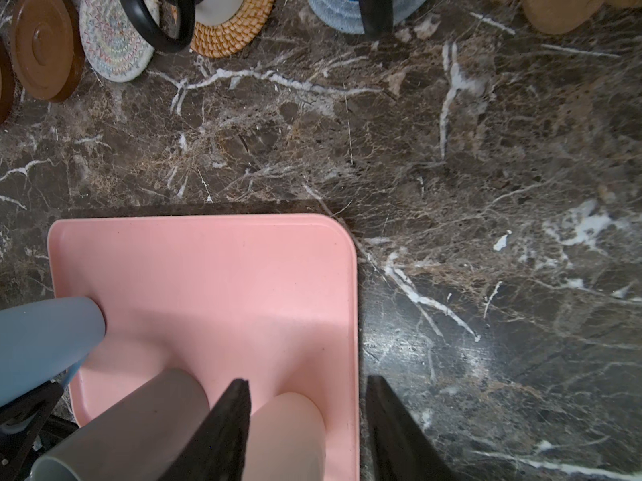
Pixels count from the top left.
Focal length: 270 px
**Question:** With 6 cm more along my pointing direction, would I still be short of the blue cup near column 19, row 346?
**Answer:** Yep

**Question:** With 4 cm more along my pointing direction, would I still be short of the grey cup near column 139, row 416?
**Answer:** Yep

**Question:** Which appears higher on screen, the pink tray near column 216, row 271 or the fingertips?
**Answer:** The pink tray near column 216, row 271

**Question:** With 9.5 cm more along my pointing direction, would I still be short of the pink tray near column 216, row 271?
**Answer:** Yep

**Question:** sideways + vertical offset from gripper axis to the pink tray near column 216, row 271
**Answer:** Left 8.8 cm, down 5.9 cm

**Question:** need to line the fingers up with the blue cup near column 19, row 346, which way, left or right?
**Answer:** Left

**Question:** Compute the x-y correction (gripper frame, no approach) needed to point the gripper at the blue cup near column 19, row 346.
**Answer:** Left 26.7 cm, down 11.0 cm

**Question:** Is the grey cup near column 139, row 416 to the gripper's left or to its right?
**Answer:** Left

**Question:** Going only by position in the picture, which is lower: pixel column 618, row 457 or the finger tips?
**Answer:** Pixel column 618, row 457

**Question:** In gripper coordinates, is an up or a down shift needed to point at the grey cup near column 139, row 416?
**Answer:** Down

